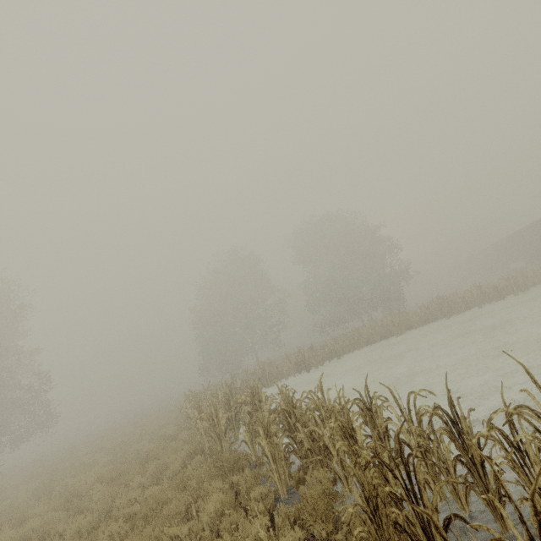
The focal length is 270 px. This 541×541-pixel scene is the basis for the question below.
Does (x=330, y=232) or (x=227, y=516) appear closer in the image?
(x=227, y=516)

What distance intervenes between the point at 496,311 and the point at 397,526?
73.0ft

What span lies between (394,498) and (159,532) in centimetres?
438

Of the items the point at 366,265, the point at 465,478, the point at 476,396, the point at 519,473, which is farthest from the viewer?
the point at 366,265

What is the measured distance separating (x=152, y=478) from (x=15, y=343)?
1134 inches

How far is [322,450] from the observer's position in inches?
213

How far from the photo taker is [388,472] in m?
3.34

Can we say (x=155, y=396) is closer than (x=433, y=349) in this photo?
No

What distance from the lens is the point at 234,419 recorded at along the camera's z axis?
10.5 metres

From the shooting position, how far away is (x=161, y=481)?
800cm

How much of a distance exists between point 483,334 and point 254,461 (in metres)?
14.5

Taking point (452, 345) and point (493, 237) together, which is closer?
point (452, 345)

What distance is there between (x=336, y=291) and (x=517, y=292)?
1960 centimetres

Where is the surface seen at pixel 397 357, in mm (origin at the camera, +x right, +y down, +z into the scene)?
(7841, 5392, 16672)

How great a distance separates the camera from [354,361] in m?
20.1

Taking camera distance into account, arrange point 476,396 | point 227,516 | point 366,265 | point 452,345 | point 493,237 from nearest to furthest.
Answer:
1. point 227,516
2. point 476,396
3. point 452,345
4. point 366,265
5. point 493,237

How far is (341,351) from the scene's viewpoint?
2255cm

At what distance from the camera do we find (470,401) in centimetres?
712

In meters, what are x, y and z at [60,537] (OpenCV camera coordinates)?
(-5.18, 6.57, 6.66)
